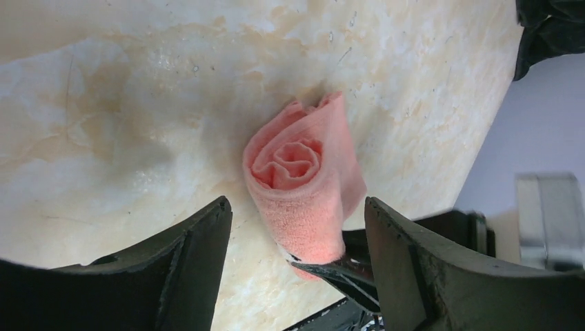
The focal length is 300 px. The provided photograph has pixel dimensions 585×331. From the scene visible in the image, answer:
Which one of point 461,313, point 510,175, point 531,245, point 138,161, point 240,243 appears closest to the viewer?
point 461,313

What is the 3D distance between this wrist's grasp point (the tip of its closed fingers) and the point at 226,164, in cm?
6.0

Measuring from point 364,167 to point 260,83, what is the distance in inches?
6.78

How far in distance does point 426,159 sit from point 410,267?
15.25 inches

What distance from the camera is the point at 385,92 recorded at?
0.286 meters

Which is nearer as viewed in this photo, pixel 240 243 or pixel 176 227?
pixel 176 227

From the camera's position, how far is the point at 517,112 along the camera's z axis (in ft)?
2.311

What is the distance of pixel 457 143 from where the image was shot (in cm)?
52.3

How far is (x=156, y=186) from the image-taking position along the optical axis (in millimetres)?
159

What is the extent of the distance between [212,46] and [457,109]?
0.416 m

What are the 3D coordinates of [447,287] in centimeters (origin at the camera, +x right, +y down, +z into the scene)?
(3.5, 2.8, 6.8)

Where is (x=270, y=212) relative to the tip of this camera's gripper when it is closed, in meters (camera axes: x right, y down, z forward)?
(-0.016, 0.008, 0.026)

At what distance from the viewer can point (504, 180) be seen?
2.345 ft

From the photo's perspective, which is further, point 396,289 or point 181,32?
point 181,32

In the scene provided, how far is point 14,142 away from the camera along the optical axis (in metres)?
0.111

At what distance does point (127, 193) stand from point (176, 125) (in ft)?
0.138

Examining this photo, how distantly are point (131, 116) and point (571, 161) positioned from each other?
0.837 metres

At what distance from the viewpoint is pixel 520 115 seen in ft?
2.298

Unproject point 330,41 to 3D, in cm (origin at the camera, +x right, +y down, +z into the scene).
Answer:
(2.3, -8.7, 20.8)

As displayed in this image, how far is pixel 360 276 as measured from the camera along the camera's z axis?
0.204 m

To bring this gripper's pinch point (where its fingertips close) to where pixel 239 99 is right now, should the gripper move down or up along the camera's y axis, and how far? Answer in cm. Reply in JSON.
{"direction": "up", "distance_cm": 5.8}

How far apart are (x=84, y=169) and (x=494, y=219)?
219 millimetres

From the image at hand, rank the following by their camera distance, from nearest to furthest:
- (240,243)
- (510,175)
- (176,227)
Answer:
(176,227) → (240,243) → (510,175)

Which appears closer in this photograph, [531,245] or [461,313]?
[461,313]

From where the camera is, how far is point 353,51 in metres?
0.229

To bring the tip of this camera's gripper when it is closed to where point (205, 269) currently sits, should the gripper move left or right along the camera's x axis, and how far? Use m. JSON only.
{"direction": "left", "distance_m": 0.033}

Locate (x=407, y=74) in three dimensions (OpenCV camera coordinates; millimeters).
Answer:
(111, -93, 301)
